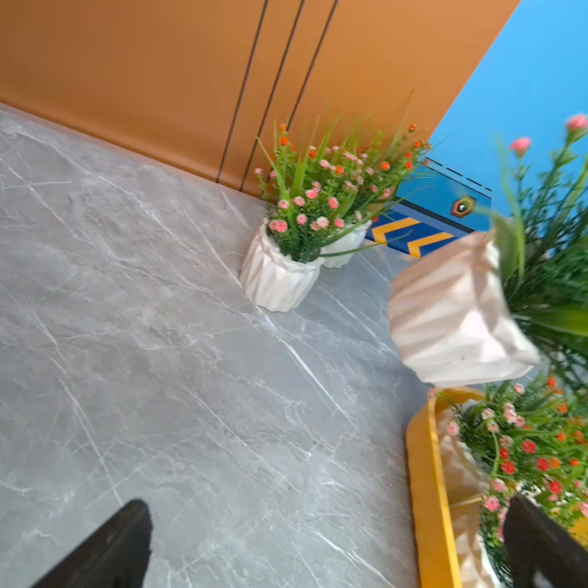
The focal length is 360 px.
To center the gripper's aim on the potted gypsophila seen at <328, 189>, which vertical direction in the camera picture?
up
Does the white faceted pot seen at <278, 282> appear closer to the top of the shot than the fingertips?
yes
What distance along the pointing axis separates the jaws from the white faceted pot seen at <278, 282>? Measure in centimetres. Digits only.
32.9
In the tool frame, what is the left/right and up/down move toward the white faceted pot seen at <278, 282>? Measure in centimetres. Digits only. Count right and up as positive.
(-6.0, -7.5)
